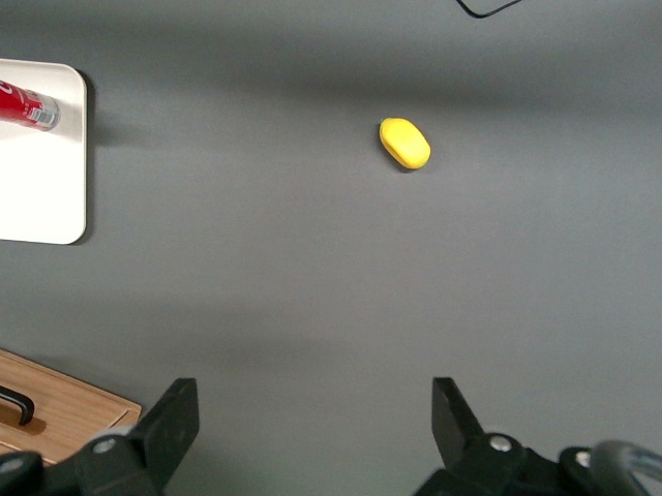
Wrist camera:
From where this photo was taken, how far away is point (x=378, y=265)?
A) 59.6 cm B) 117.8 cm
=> A)
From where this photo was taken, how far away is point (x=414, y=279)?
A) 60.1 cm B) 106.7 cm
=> A)
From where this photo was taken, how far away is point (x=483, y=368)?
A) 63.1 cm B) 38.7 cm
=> A)
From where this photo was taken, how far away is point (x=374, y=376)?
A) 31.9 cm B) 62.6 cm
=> B)
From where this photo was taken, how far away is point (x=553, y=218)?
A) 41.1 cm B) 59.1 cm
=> B)
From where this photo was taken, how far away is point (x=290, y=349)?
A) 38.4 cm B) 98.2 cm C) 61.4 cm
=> C)
